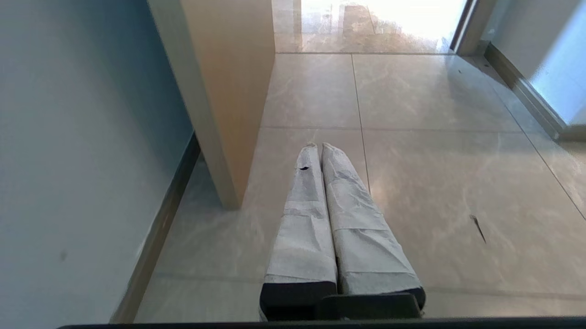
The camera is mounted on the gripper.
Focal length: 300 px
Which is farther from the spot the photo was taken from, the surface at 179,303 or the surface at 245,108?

the surface at 245,108

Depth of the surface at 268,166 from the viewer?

roughly 40.9 inches

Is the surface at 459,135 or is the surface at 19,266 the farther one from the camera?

the surface at 459,135

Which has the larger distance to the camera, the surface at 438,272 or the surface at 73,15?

the surface at 438,272

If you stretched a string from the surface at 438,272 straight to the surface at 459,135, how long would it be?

roughly 22.9 inches

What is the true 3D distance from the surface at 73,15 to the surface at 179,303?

roughly 25.4 inches

